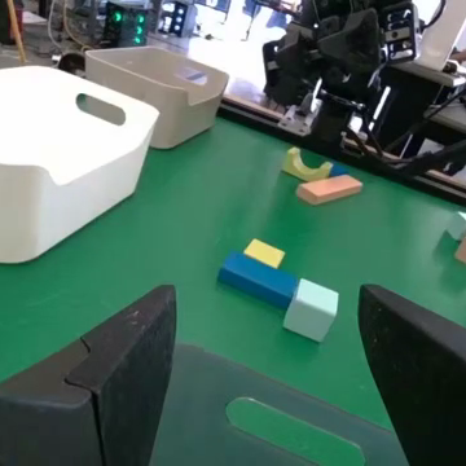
[request] If the fingertips moved straight toward the pale mint block at (312,308) and could travel 4 inches, would they fall short of it? Return JSON.
[reply] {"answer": true}
[request] i'm wondering: would 20 inches forward leave the fingertips short of the small blue block at (246,273)? Return JSON.
[reply] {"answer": false}
